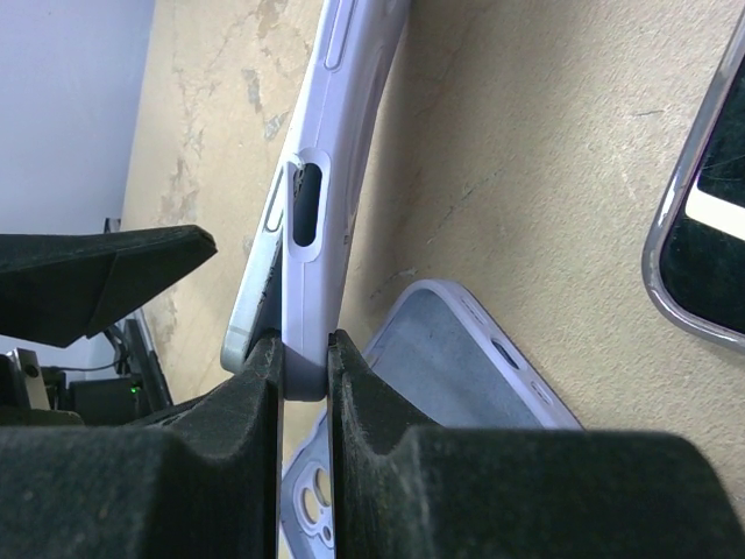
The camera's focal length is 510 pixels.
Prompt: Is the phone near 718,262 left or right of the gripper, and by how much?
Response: right 3.1 inches

